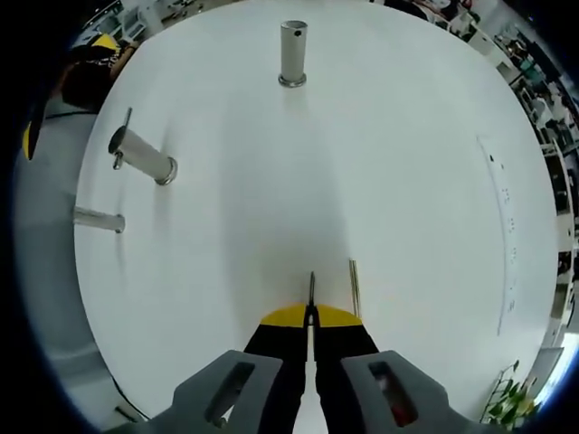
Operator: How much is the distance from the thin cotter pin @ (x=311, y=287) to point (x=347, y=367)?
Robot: 0.076 m.
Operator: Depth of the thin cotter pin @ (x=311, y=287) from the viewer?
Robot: 0.124 m.
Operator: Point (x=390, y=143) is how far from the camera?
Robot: 0.140 m.
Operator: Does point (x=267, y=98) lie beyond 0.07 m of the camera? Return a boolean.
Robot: True
